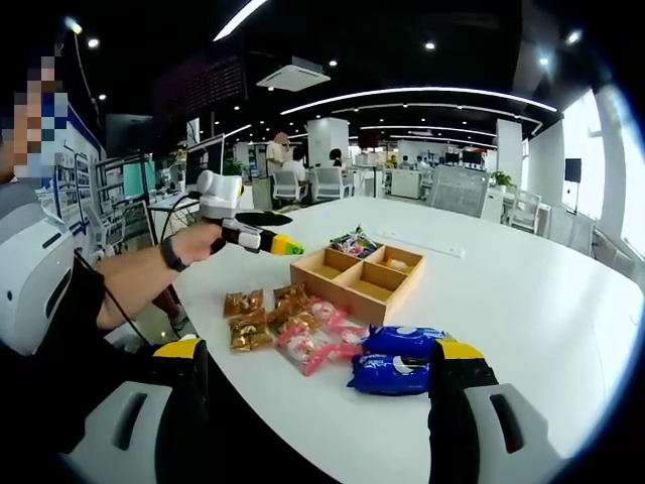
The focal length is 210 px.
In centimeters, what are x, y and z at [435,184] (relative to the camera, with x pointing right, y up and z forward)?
(84.2, 44.4, 130.5)

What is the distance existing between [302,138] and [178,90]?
17.518 ft

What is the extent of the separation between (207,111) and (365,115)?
19.094ft

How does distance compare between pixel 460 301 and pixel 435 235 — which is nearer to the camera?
pixel 460 301

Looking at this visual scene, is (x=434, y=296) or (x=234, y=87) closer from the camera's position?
(x=434, y=296)

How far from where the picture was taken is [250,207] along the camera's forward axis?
220.6cm

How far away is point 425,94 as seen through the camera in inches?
136.59

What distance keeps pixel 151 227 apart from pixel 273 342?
155.4cm

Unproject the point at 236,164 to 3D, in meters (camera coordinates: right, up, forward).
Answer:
(-0.901, 0.895, 2.097)

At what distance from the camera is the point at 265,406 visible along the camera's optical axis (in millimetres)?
181

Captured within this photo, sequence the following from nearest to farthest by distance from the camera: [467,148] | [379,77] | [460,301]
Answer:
1. [460,301]
2. [379,77]
3. [467,148]

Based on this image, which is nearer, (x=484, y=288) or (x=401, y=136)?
(x=484, y=288)

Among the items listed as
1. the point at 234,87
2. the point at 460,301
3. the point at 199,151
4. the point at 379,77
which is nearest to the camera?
the point at 460,301

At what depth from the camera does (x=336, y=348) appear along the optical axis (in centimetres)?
24.5

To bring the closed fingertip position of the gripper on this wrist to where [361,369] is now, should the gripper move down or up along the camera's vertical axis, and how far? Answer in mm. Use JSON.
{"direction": "down", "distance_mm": 75}

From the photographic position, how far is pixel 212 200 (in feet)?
0.970

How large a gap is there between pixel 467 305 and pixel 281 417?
1.172 feet

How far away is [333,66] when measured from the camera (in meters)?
2.477

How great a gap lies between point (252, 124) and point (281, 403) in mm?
6290

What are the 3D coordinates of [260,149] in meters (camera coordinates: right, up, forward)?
(-1.616, 2.704, 5.377)

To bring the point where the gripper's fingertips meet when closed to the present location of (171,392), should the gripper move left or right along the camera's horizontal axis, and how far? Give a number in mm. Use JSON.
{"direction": "left", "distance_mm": 65}

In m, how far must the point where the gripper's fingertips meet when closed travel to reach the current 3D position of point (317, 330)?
0.184

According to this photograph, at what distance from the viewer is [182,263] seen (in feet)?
1.012

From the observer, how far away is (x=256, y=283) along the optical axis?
423mm

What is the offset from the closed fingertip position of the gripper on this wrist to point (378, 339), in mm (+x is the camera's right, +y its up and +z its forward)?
(62, -59, 107)

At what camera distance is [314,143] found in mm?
5219

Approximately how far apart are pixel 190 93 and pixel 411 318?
1133 millimetres
